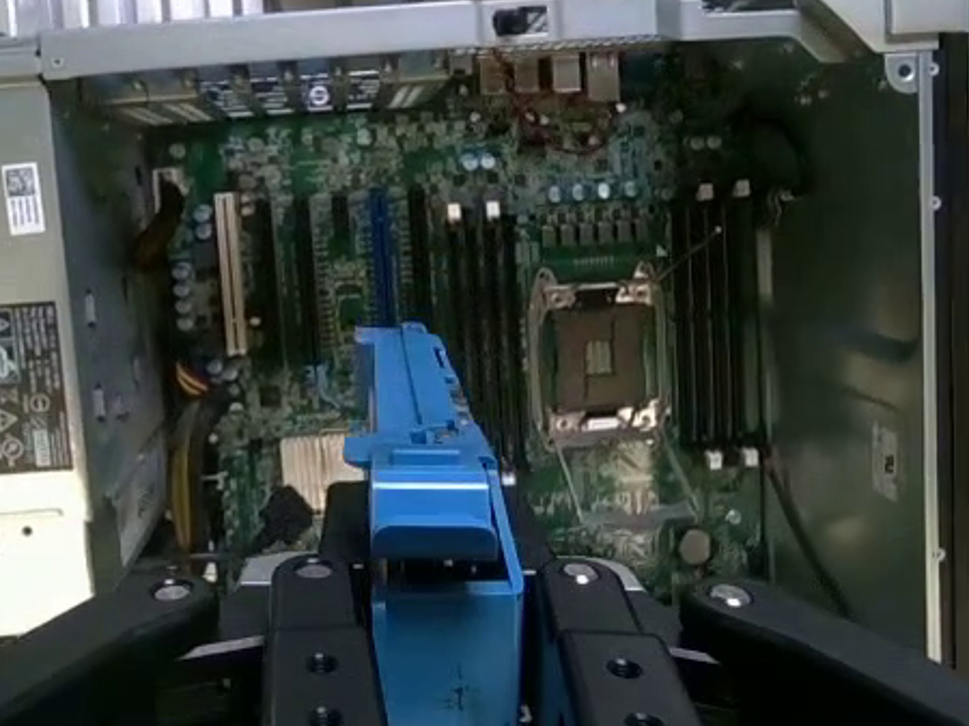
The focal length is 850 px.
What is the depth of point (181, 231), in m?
0.459
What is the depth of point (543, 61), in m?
0.442
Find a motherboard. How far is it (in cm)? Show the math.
Pixel: (560, 212)
Endpoints: (166, 310), (756, 325)
Size in the image = √((756 - 166)² + (325 - 310)²) = 590 px
Real size ≈ 32.7 cm
Depth = focal length × real size / size in the image = 850 × 32.7 / 590 = 47.1 cm
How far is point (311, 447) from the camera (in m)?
0.465
